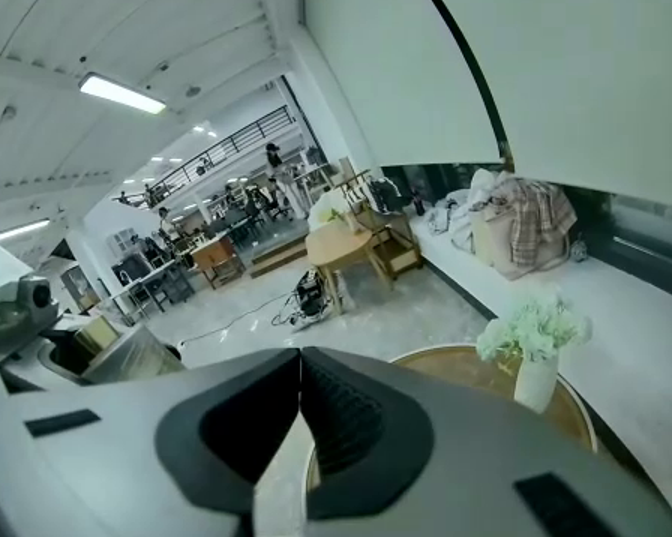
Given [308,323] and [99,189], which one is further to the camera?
[99,189]

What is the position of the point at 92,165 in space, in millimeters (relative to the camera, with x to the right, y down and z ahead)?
(-3783, -1505, 2092)

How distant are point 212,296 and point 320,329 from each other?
2480 mm

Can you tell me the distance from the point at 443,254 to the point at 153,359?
1458 mm

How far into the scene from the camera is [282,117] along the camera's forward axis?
3.630 meters

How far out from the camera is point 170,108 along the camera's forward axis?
7.385 feet

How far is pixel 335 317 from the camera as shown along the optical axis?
1.742 metres

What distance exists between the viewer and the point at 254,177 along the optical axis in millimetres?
3894

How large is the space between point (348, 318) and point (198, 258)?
288.3cm

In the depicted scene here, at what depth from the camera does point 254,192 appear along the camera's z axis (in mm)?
3949

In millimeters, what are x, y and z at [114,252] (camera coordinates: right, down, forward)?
(-4565, -177, 3412)

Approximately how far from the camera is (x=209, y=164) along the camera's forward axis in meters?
3.592

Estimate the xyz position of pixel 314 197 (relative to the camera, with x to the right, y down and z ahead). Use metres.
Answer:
(-0.348, -1.188, 3.646)

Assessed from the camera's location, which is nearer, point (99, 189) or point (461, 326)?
point (461, 326)

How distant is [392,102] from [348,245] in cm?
103.9

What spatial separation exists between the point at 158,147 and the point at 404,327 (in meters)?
4.365

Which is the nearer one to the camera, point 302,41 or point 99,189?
point 302,41

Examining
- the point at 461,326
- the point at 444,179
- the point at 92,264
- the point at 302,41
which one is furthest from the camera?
the point at 92,264

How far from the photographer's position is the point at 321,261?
1.557 metres

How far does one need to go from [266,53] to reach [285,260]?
10.147 feet

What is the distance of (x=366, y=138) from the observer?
218.2 centimetres

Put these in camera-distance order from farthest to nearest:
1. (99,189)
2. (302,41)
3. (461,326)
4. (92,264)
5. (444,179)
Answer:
1. (92,264)
2. (99,189)
3. (302,41)
4. (444,179)
5. (461,326)

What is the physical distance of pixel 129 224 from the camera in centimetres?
348.9
